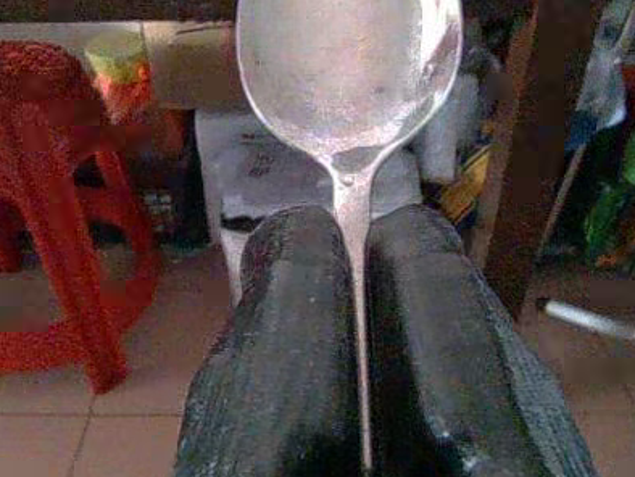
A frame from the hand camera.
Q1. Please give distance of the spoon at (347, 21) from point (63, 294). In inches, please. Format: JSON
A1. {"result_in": 33.7}

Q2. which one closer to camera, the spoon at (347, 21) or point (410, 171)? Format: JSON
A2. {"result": "spoon at (347, 21)"}

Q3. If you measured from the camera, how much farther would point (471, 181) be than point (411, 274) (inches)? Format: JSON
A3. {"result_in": 38.0}

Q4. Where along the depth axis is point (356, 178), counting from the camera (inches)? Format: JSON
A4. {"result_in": 4.5}

